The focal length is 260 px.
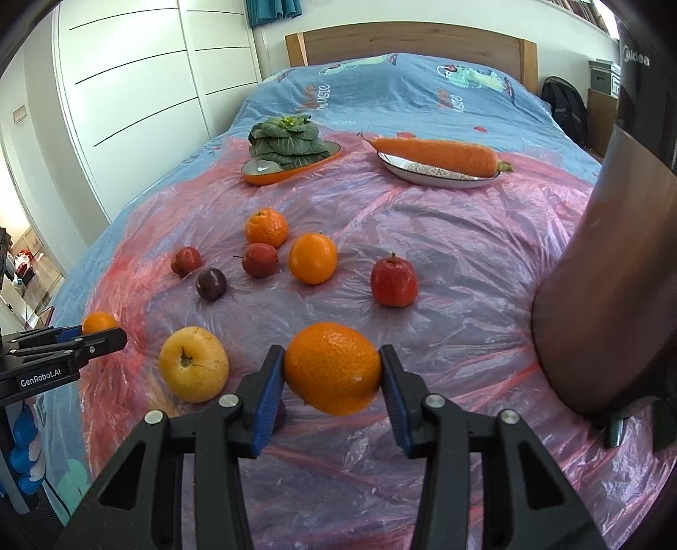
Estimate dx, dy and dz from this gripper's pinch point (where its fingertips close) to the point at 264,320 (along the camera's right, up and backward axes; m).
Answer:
(-0.050, 0.009, -0.059)

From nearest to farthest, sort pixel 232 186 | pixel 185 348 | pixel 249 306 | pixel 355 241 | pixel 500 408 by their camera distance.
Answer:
pixel 500 408, pixel 185 348, pixel 249 306, pixel 355 241, pixel 232 186

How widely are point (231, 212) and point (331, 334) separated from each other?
0.871 ft

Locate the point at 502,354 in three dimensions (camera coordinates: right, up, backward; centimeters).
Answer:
(11.3, -4.6, -13.9)

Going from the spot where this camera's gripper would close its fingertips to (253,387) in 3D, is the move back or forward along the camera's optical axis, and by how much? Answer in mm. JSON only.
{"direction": "back", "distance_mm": 44}

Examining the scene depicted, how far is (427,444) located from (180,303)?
22.6 centimetres

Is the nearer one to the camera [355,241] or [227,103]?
[355,241]

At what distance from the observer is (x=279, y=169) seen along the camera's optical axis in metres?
0.385

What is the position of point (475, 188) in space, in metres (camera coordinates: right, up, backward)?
(0.181, 0.120, -0.273)

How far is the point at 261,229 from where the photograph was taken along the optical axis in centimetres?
24.4

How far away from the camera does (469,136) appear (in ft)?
1.500

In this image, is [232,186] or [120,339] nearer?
[120,339]

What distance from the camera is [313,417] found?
0.135 metres

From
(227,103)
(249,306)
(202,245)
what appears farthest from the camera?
(227,103)

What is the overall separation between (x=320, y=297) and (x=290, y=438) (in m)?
0.105

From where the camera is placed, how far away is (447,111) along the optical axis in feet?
2.134

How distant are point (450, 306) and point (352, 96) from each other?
0.960 metres

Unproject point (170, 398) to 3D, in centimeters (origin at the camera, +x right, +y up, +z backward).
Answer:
(-11.7, -8.4, -15.1)

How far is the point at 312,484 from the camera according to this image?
10.6 cm

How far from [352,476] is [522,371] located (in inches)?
4.87

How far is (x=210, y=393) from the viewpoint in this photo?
0.147m

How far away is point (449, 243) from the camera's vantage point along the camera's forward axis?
0.674ft

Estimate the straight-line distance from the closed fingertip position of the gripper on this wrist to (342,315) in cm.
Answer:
5.4

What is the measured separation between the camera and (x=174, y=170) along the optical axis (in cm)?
58.9

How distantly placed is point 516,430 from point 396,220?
0.215 m

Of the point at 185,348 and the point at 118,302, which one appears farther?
the point at 118,302

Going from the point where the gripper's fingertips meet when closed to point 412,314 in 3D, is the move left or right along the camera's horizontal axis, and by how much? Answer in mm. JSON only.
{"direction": "right", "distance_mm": 55}
